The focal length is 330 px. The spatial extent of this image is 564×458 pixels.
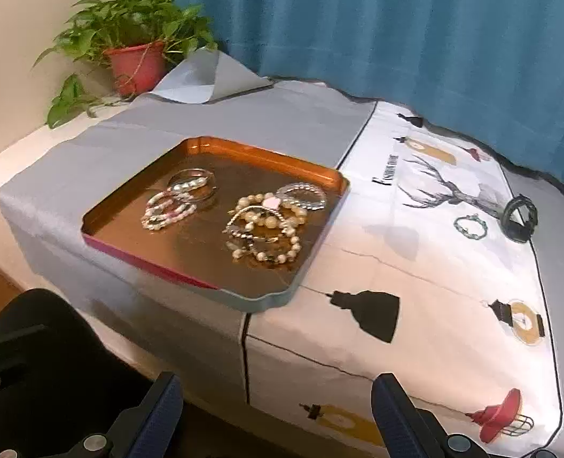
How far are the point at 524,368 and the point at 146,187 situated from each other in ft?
1.601

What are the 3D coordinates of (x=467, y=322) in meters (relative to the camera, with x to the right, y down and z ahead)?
(0.182, 0.084, 0.275)

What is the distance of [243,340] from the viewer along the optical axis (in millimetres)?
278

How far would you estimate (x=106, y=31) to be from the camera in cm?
57.2

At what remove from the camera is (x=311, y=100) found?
746 mm

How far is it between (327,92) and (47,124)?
70.5 centimetres

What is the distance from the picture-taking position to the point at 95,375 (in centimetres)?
27.9

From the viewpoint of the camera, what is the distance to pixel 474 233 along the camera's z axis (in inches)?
15.45

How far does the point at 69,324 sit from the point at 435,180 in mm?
549

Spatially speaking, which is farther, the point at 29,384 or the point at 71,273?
the point at 71,273

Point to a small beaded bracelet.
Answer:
(470,226)

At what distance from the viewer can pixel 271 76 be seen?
0.803m

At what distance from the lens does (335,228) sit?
364 millimetres

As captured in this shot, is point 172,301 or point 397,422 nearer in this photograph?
point 397,422

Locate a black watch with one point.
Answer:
[521, 219]

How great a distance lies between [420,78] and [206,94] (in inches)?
19.55

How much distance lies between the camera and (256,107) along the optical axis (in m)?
0.677

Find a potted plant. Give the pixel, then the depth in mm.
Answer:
[135, 52], 622 mm

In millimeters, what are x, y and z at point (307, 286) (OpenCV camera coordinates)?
(24, 52, 294)

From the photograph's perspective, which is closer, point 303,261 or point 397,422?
point 397,422
